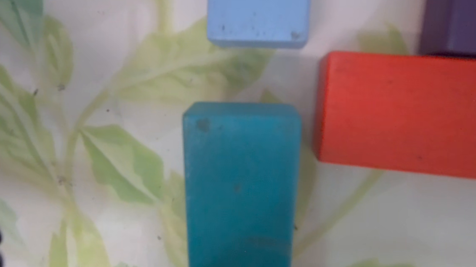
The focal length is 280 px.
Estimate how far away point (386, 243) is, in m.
0.10
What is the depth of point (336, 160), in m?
0.08
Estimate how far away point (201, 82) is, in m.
0.10
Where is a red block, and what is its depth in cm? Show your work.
Location: (437, 116)
Endpoints: (438, 174), (447, 58)
Size in the image = sqrt((447 - 438)^2 + (174 - 58)^2) = 116 px
Actual size: about 2.9 cm
Depth = focal length * actual size / size in the image = 280 * 2.9 / 116 = 7.0 cm
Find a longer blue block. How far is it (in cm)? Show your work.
Location: (260, 198)
Endpoints: (188, 233), (292, 233)
Size in the image = 292 - 188 = 104 px
Actual size: about 2.8 cm
Depth = focal length * actual size / size in the image = 280 * 2.8 / 104 = 7.5 cm
